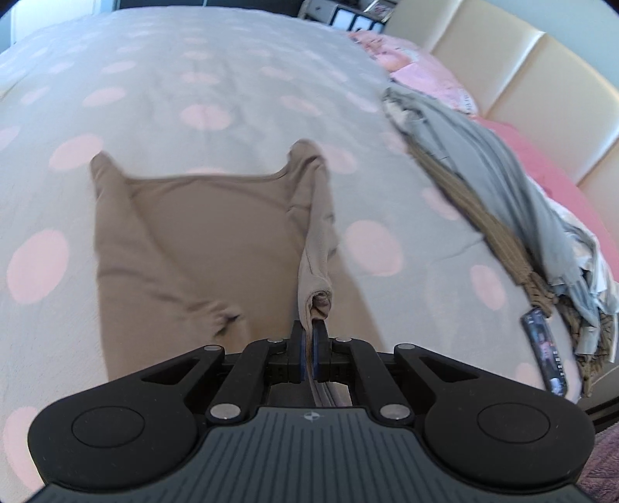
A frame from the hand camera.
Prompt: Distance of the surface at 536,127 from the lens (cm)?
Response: 73.5 cm

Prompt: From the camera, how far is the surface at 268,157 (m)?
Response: 0.331 m

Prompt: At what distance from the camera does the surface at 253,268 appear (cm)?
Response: 23.4 cm

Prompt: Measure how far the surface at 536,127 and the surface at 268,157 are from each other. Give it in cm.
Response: 102.8 cm

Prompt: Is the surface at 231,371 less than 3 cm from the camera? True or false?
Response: False

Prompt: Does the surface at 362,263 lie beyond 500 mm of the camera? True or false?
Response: False

